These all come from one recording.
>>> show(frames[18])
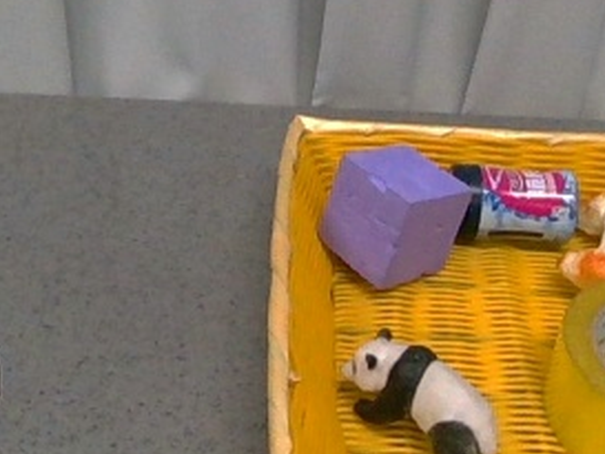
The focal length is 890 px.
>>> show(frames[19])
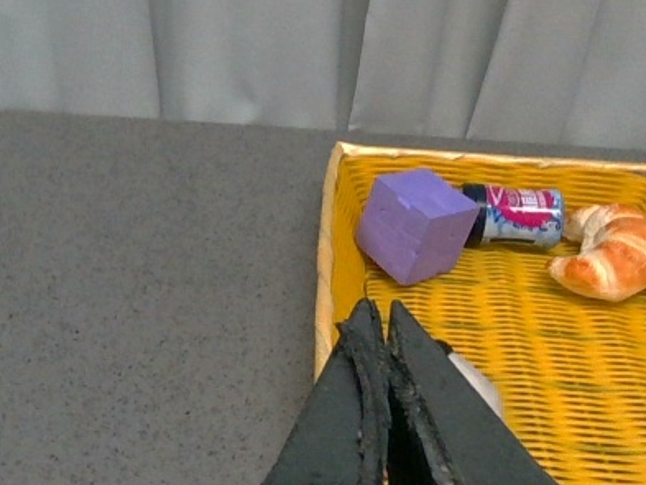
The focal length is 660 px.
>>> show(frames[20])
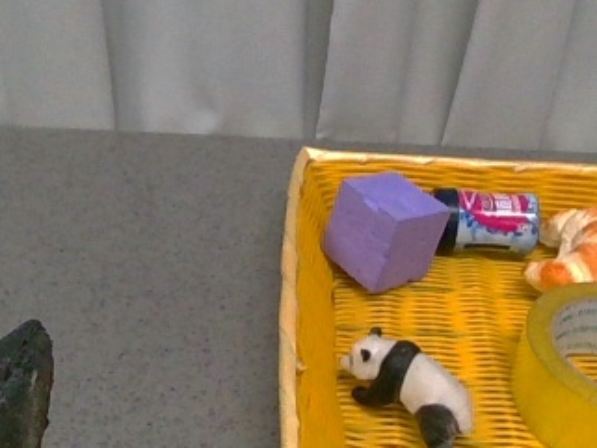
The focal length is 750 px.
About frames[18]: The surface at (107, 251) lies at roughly 55.9 cm from the camera.
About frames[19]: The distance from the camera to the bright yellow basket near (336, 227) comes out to 46.5 cm.
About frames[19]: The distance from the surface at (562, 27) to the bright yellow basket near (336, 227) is 32.4 cm.
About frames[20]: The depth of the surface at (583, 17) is 68.6 cm.
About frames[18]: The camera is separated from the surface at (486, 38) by 69.5 cm.
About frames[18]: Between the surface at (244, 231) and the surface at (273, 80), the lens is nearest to the surface at (244, 231).
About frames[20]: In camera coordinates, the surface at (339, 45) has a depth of 67.0 cm.
